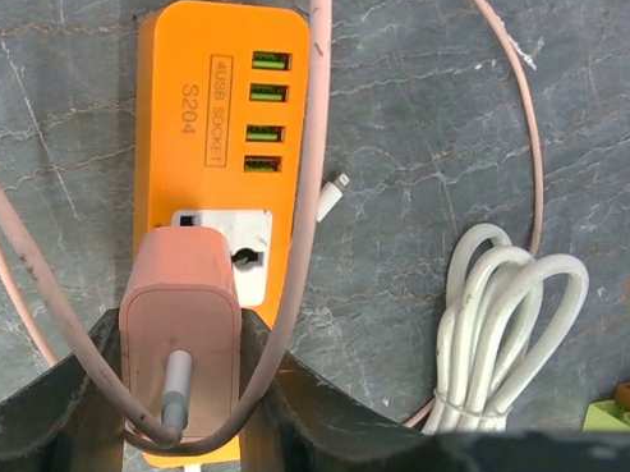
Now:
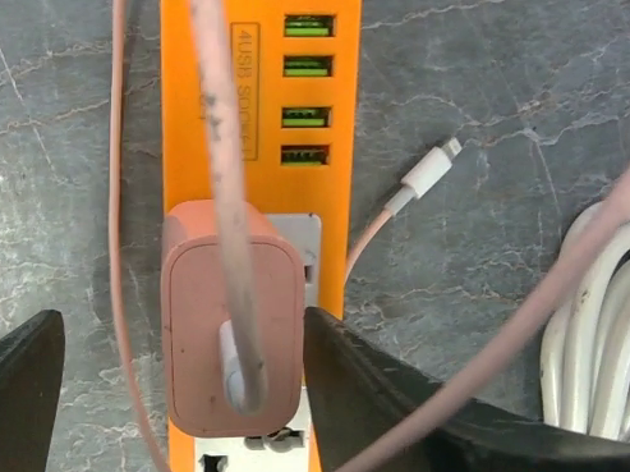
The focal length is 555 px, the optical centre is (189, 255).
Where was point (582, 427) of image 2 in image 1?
[464, 390]
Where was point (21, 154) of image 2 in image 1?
[45, 195]
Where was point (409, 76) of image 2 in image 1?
[357, 132]
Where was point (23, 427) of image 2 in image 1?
on the gripper
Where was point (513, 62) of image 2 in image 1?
[430, 122]
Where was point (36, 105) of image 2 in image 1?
[60, 154]
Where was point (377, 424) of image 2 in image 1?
on the gripper
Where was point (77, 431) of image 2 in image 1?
hidden
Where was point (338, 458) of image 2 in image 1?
on the gripper
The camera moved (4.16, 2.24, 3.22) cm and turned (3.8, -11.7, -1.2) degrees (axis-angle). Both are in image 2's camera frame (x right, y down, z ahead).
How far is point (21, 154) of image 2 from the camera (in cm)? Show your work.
Same point in image 1: (45, 195)
Lens distortion: small
Corrected for the turn = (45, 195) rotated by (-3.8, 11.7, 1.2) degrees = (163, 232)
Parallax in x = 163 - 21 = 142 px
Pixels from centre = 163 - 189 = -26 px
Depth = (focal length · move right - pixels from centre · move ahead) / parallax = (555 · 4.16 - (-26) · 3.22) / 142 = (2308.8 - (-83.72)) / 142 = 2392.52 / 142 = 16.8 cm
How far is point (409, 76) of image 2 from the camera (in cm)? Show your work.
Same point in image 1: (357, 132)
Lens distortion: small
Corrected for the turn = (357, 132) rotated by (-3.8, 11.7, 1.2) degrees = (490, 166)
Parallax in y = 166 - 76 = 90 px
Pixels from centre = 166 - 255 = -89 px
Depth = (focal length · move down - pixels from centre · move ahead) / parallax = (555 · 2.24 - (-89) · 3.22) / 90 = (1243.2 - (-286.58)) / 90 = 1529.78 / 90 = 17.0 cm
